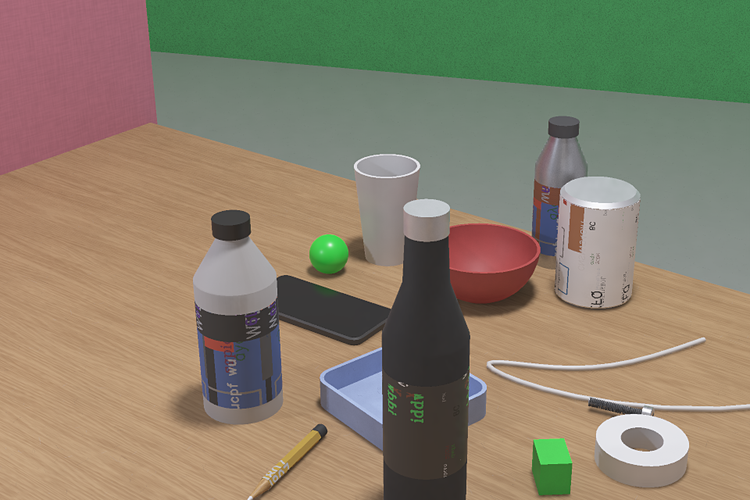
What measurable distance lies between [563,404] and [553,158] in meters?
0.285

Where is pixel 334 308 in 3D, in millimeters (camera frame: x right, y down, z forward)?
(-38, 55, 1111)

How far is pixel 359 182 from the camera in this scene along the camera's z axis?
3.860ft

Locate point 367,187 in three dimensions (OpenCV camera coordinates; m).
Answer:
(-0.007, -0.062, 1.170)

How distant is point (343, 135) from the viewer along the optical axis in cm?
408.0

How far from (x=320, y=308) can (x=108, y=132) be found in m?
0.592

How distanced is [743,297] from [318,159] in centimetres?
280.6

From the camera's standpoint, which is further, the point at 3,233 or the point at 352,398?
the point at 3,233

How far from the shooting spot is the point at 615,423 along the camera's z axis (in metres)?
0.910

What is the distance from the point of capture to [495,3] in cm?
449.9

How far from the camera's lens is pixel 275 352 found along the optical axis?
3.097 ft

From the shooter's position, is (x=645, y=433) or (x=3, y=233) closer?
(x=645, y=433)

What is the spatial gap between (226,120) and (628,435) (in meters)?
3.464

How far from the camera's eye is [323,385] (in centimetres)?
95.9

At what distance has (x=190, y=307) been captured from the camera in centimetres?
113.3

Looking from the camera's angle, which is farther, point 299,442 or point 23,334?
point 23,334

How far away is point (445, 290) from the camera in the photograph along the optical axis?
0.774 metres
